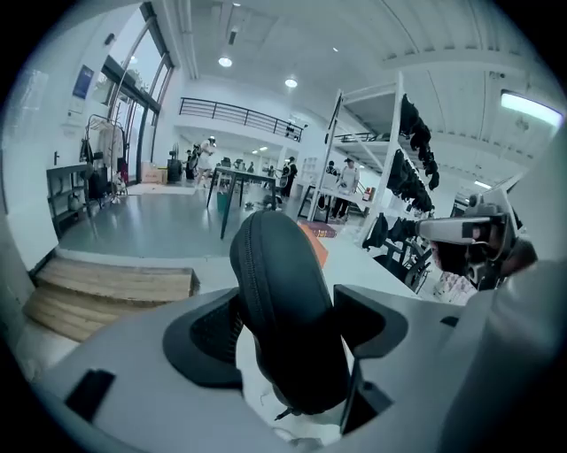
Am I right that point x=375, y=200 is closer to the camera than point x=193, y=234, or not?
Options: Yes | No
Yes
ok so point x=164, y=172 and point x=345, y=279, which one is further away from the camera in this shot
Options: point x=164, y=172 | point x=345, y=279
point x=164, y=172
closest to cam between point x=186, y=270 and point x=367, y=232?
Options: point x=367, y=232 | point x=186, y=270
point x=367, y=232
